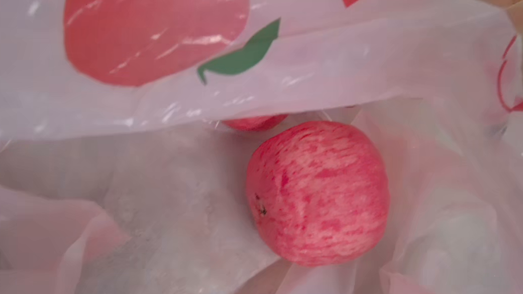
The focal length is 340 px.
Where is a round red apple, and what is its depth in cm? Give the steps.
Pixel: (318, 197)
Edges: (250, 209), (386, 178)
Size in the image = √((386 − 250)² + (209 − 178)²) = 139 px
True size ≈ 7.6 cm
Distance = focal length × true size ÷ size in the image = 340 × 7.6 ÷ 139 = 18.6 cm
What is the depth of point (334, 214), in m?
0.170
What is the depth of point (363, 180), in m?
0.177
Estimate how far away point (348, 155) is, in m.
0.178
